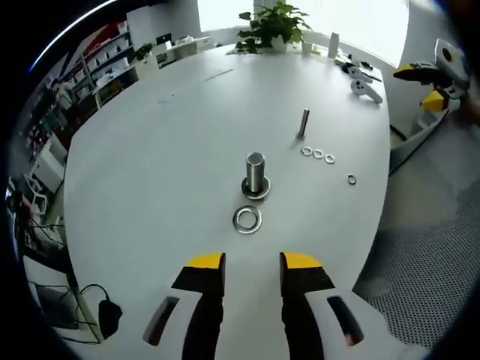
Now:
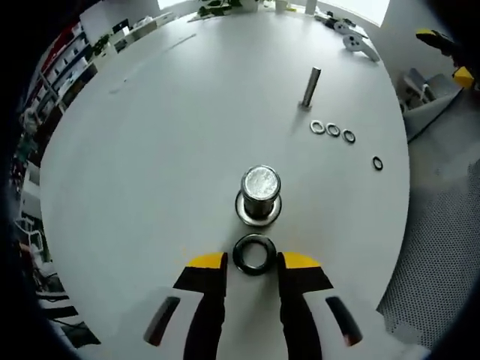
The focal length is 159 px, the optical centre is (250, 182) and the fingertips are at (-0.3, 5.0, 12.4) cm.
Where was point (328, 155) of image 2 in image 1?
[311, 172]
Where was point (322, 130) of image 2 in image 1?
[310, 154]
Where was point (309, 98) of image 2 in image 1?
[303, 130]
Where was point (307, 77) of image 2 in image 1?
[301, 115]
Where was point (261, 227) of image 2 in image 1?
[255, 203]
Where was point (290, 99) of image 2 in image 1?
[291, 130]
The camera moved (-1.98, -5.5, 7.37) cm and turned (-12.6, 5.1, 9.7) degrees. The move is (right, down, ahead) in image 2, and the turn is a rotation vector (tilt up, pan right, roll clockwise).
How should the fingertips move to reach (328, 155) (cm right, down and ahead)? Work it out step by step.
In image 1: (311, 172)
Lens distortion: too large to triangulate
Depth by eye ≈ 15.2 cm
Right of the camera ≈ 8.2 cm
Down from the camera ≈ -2.9 cm
From the fingertips = (right, down, depth) − fingertips = (8.2, -2.9, 15.2) − (-0.3, 5.0, 12.4) = (8.5, -7.9, 2.8) cm
Between the fingers? no
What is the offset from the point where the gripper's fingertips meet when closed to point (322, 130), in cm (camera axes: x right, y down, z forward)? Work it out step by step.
In image 1: (310, 154)
Lens distortion: too large to triangulate
Depth by eye ≈ 16.2 cm
Right of the camera ≈ 8.3 cm
Down from the camera ≈ -6.0 cm
From the fingertips = (right, down, depth) − fingertips = (8.3, -6.0, 16.2) − (-0.3, 5.0, 12.4) = (8.6, -11.0, 3.8) cm
Between the fingers? no
